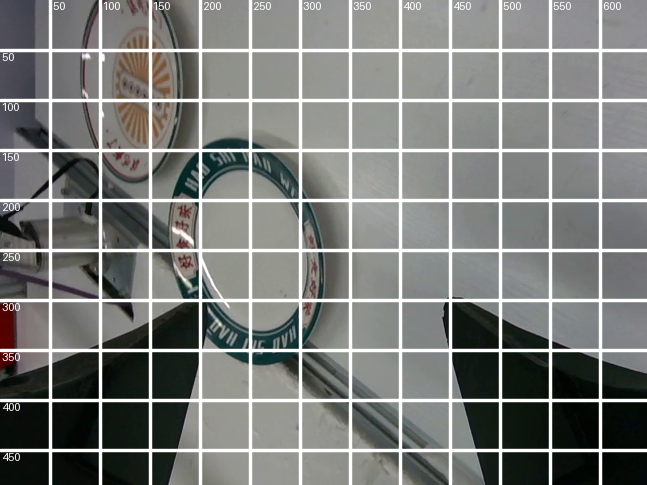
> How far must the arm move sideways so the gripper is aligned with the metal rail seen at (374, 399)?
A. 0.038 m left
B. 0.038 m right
B
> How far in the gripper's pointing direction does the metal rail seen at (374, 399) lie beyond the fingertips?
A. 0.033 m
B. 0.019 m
A
